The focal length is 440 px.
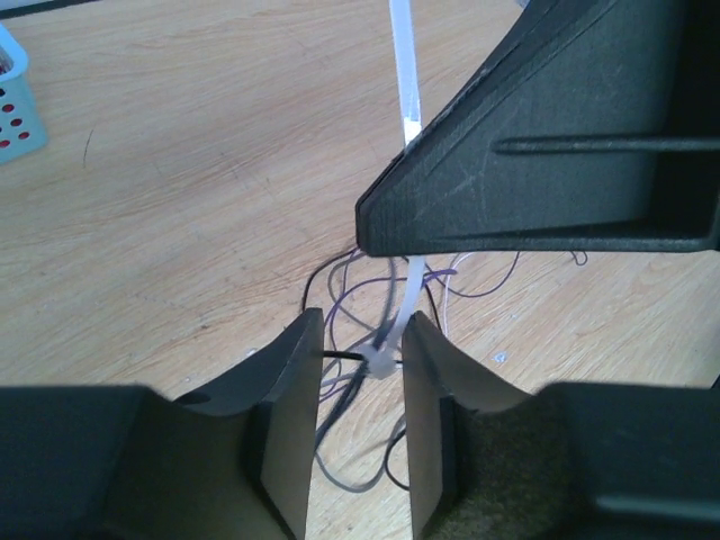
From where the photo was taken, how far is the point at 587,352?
1.408 ft

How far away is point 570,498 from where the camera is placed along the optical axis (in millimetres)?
31

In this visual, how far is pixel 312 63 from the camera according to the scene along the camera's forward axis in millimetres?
495

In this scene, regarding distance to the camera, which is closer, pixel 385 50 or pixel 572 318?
pixel 572 318

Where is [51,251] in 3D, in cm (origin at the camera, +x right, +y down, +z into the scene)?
(-23.9, -1.5, 33.6)

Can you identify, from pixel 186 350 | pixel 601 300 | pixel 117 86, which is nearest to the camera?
pixel 186 350

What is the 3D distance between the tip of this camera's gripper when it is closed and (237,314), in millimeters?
226

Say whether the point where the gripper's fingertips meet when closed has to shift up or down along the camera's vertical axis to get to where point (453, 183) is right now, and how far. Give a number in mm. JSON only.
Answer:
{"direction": "up", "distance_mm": 37}

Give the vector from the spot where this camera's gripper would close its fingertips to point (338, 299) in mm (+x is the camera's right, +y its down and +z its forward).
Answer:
(-13, 7, 234)

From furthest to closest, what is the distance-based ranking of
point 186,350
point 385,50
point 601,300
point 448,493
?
point 385,50
point 601,300
point 186,350
point 448,493

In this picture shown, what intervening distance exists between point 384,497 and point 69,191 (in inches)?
13.77

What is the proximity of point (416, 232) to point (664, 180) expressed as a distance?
6.1 centimetres

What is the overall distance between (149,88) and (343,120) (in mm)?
194

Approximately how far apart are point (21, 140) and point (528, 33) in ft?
1.313

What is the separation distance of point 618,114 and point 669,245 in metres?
0.032

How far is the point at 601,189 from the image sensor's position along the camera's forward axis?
10.3 centimetres

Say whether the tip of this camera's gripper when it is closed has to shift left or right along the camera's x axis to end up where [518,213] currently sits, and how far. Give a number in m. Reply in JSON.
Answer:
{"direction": "right", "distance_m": 0.043}

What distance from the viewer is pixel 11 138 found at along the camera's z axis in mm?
340

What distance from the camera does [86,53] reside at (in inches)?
16.55

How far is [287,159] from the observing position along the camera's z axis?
17.00 inches

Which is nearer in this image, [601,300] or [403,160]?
[403,160]

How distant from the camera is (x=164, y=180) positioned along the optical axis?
387mm

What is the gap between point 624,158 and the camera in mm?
102

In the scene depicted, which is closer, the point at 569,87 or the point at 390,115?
the point at 569,87

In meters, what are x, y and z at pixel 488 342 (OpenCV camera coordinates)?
(0.118, 0.066, 0.405)

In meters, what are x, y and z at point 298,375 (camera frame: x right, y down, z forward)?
(-0.012, 0.021, 0.089)

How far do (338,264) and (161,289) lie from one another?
0.148m
